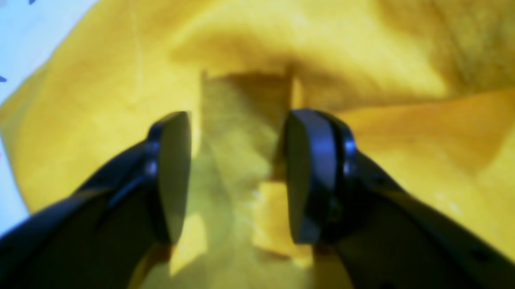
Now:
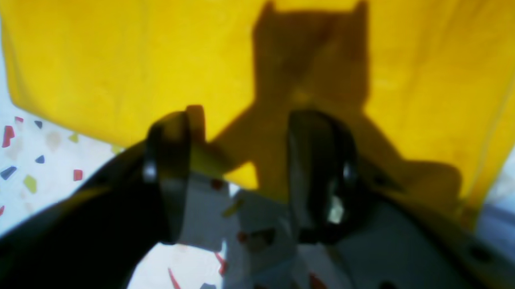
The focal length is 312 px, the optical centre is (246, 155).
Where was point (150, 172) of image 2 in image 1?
moved
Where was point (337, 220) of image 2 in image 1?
on the gripper
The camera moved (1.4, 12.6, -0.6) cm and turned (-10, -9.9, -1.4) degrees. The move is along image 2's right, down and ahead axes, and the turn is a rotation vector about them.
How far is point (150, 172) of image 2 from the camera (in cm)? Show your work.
Same point in image 1: it moved, so can't triangulate
Depth by eye ≈ 8.4 cm
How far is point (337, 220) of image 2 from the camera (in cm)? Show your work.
Same point in image 1: it moves with the camera, so can't triangulate
Depth by eye ≈ 8.6 cm
